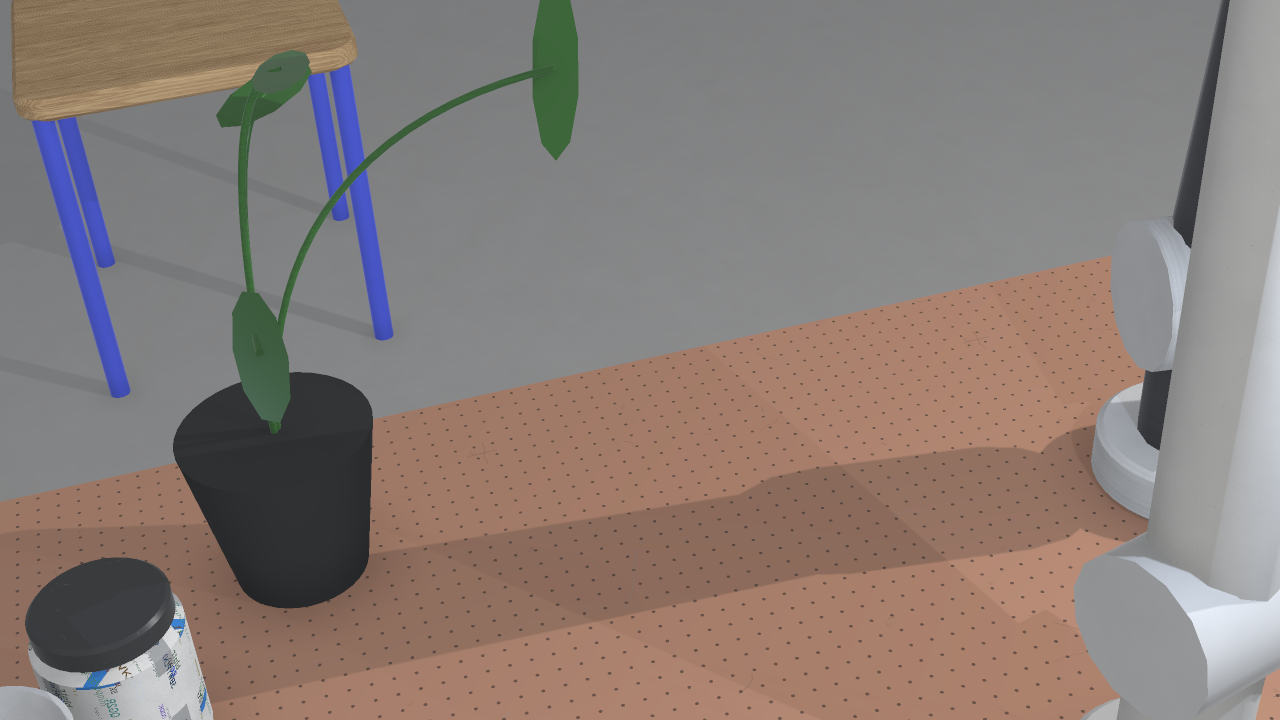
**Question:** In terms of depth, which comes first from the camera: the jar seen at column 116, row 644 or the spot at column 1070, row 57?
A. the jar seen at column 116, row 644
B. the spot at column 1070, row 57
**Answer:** A. the jar seen at column 116, row 644

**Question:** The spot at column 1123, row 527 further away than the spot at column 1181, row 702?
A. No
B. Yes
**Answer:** B. Yes

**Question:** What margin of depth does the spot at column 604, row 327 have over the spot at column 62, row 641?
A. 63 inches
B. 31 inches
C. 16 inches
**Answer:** A. 63 inches

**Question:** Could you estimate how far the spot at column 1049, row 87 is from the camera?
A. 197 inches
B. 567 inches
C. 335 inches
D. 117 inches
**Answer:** D. 117 inches

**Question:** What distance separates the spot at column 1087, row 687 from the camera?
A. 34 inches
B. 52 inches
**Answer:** A. 34 inches

